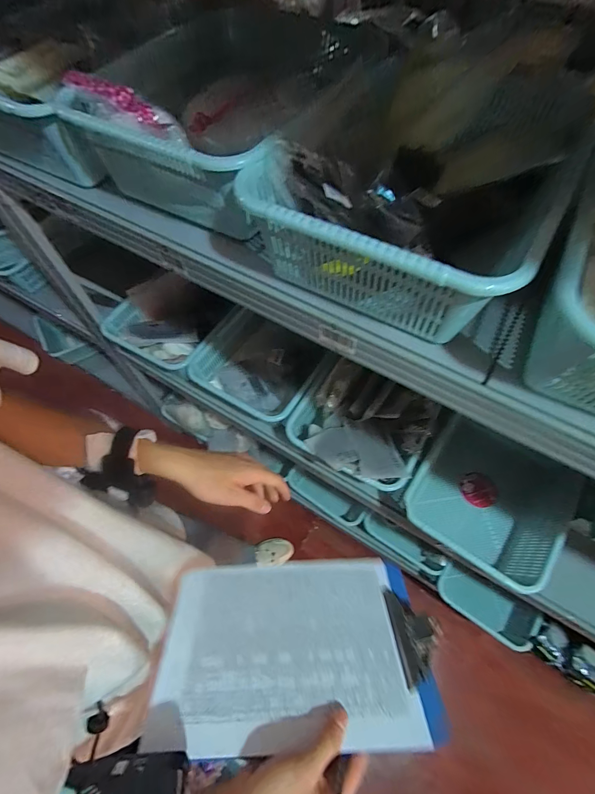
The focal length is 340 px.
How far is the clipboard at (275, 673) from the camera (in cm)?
42.0
